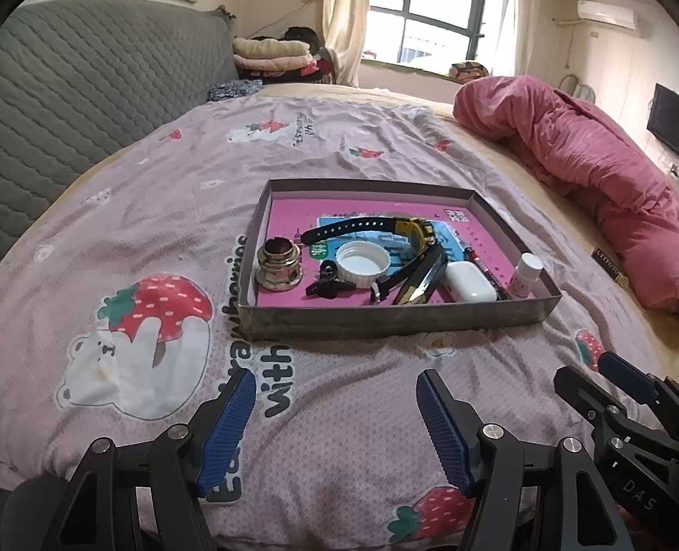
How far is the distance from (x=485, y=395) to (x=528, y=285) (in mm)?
125

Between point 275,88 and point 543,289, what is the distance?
1.602 meters

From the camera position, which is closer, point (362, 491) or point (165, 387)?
point (362, 491)

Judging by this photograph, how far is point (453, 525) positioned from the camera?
0.134 m

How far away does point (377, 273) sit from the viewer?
0.866 feet

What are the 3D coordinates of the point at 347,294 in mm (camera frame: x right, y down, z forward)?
(7, 17, 255)

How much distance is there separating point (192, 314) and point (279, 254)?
90 mm

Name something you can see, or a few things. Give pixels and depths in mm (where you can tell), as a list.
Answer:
- white bottle (526, 273): 241 mm
- black hair clip (329, 285): 248 mm
- white earbud case (469, 283): 247 mm
- shallow grey cardboard tray (390, 320): 216 mm
- rolled pink quilt (601, 172)
- brass fitting (277, 263): 240 mm

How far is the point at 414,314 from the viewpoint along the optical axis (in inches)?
8.44

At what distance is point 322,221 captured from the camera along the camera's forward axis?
34.4 cm

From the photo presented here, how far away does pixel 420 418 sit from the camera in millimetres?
181

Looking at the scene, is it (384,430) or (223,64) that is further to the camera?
(223,64)

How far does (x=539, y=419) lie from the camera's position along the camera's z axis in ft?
0.566

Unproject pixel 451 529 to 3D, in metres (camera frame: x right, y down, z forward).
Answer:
(0.080, 0.176, 0.132)

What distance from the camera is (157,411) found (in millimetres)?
161

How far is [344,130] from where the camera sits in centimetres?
64.8

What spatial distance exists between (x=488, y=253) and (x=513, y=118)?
741 mm

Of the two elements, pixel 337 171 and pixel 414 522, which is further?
pixel 337 171
